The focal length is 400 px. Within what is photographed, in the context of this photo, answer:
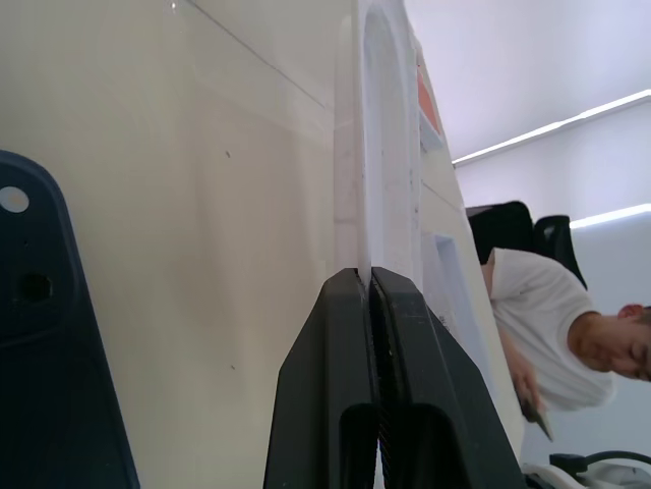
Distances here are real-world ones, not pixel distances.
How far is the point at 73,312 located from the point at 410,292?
0.274 ft

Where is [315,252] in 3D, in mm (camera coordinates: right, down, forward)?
(-5, 3, 218)

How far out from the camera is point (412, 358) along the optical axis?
0.06m

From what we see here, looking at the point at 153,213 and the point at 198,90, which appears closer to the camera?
the point at 153,213

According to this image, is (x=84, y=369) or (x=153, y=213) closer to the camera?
(x=84, y=369)

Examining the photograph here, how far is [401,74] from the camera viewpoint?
0.522 feet

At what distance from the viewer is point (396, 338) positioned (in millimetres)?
67

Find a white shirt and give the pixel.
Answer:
(528, 336)

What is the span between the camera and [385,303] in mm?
76

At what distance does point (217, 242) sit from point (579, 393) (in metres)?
1.11

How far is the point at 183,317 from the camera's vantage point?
0.13 meters

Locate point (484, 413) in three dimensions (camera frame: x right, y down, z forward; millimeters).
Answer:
(24, 25, 60)

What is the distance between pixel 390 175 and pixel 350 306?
0.305ft

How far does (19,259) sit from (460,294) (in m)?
0.40

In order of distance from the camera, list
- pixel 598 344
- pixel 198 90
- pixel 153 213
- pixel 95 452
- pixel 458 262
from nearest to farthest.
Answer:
pixel 95 452 → pixel 153 213 → pixel 198 90 → pixel 458 262 → pixel 598 344

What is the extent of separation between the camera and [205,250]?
0.15m

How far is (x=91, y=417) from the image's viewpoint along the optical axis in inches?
3.86

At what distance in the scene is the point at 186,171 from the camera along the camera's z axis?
0.15 metres
